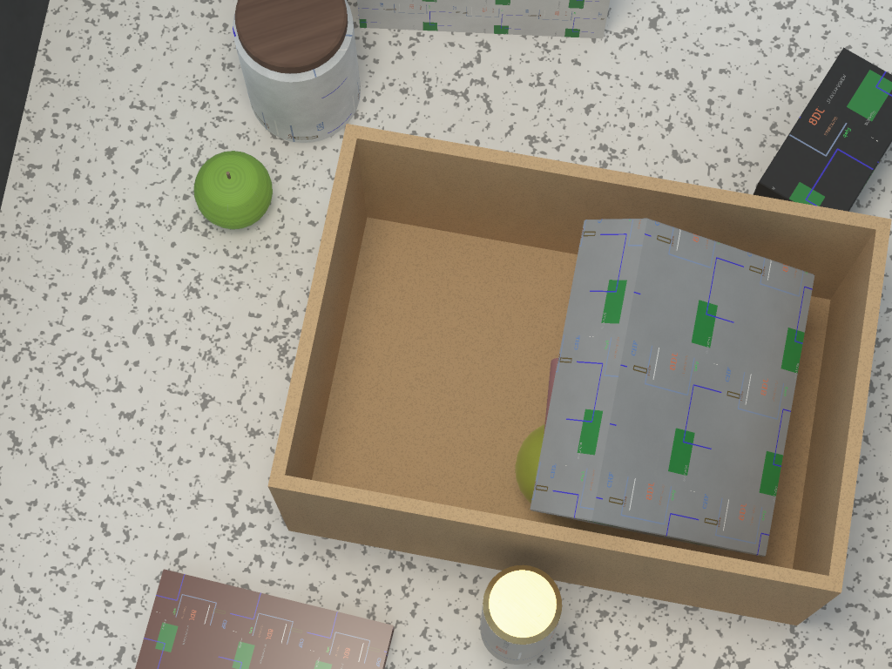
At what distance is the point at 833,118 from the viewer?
1.460 m

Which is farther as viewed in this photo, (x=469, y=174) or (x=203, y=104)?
(x=203, y=104)

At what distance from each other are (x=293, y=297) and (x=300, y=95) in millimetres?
161

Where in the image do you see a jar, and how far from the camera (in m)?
(299, 65), 1.393 m

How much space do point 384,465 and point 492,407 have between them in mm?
92

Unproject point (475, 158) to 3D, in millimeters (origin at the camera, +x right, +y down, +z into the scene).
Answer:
(20, -122, 1347)

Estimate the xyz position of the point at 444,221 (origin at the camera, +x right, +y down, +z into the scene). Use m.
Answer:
(-0.001, -0.086, 1.488)

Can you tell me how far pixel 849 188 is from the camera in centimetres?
144.5

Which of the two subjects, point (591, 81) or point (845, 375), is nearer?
point (845, 375)

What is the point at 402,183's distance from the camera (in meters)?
1.423

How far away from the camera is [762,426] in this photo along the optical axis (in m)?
1.336

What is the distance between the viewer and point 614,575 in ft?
4.485

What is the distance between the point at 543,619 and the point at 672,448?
143 mm

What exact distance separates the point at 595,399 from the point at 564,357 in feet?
0.153

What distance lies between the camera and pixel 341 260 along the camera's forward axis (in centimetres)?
139.4

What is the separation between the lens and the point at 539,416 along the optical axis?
1.469 meters

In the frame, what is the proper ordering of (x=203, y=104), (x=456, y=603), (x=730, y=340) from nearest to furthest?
(x=730, y=340)
(x=456, y=603)
(x=203, y=104)

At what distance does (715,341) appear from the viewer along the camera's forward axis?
4.290ft
